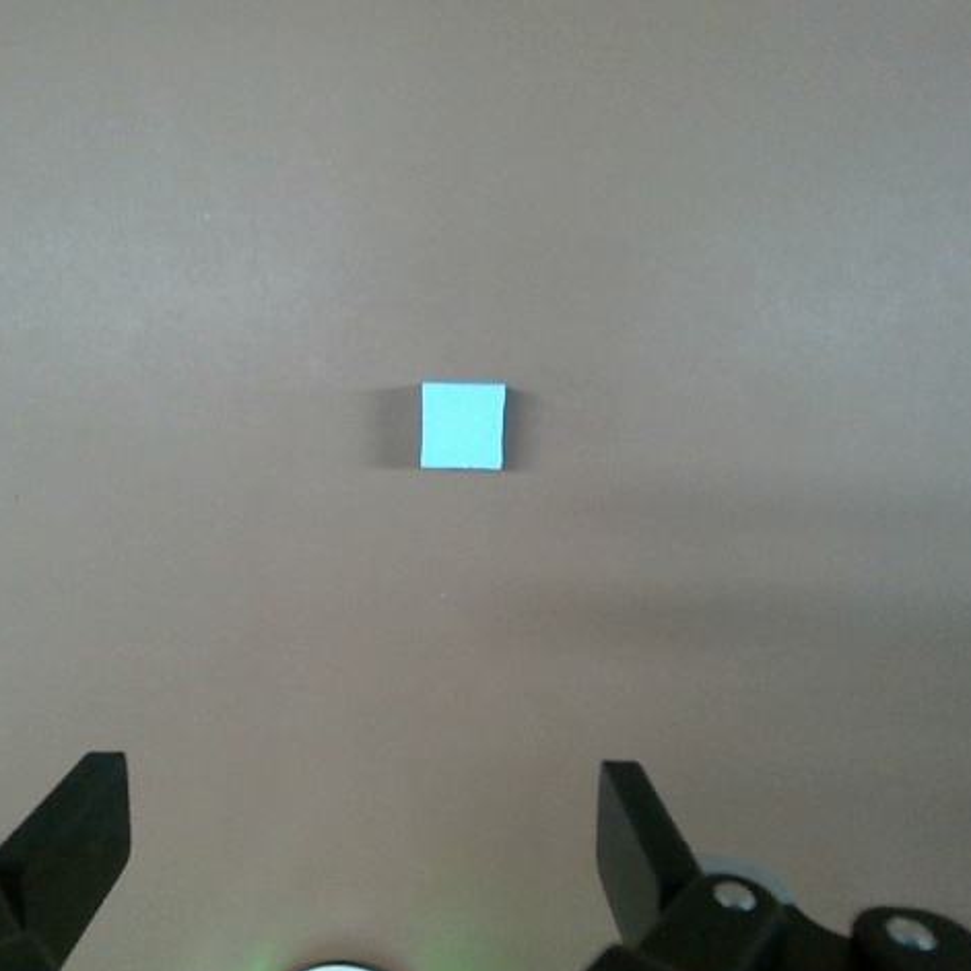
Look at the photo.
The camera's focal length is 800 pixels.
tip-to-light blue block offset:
Right: 4.3cm; up: 9.2cm; forward: 42.7cm
